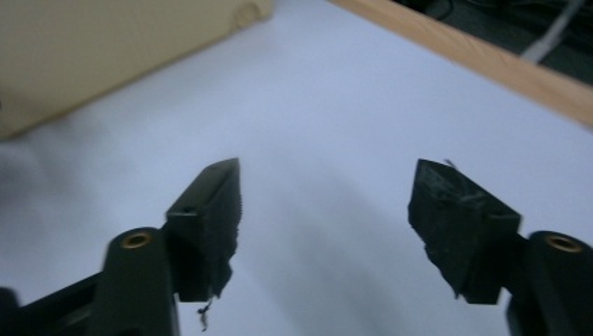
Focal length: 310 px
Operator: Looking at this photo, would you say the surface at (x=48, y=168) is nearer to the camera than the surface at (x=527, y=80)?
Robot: yes
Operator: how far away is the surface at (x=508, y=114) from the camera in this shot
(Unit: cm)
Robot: 29.9
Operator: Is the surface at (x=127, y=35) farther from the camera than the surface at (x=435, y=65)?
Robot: no
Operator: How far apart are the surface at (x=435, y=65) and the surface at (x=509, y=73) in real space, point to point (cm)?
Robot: 8.4
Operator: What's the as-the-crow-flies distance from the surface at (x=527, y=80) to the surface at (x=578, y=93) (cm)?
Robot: 5.3
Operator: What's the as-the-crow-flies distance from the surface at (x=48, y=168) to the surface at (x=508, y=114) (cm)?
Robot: 43.2
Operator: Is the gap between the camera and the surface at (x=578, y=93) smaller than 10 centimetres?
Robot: no
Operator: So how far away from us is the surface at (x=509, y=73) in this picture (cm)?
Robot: 34.0
